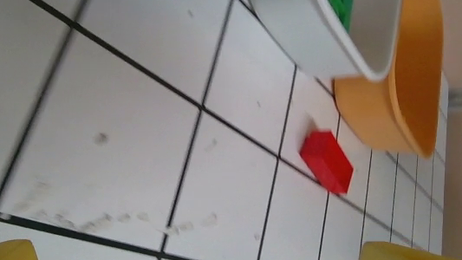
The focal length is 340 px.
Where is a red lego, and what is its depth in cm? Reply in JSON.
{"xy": [322, 154], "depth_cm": 30.7}
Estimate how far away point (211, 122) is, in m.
0.244
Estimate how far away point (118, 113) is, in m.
0.194
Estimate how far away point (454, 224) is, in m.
0.704
